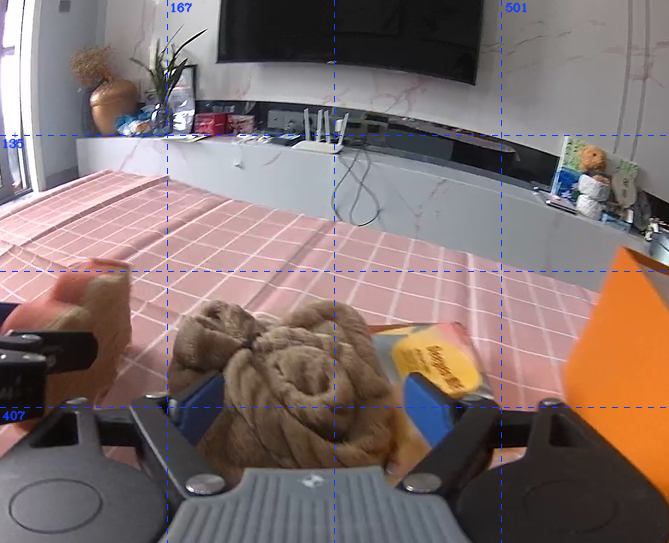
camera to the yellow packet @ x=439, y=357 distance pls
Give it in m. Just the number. 0.21
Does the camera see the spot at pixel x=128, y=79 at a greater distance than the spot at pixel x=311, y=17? yes
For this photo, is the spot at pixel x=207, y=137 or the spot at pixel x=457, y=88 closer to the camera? spot at pixel x=457, y=88
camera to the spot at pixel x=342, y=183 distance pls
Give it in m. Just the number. 1.42
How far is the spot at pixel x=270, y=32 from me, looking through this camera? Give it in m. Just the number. 1.38
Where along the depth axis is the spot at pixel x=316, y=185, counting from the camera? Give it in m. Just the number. 1.46
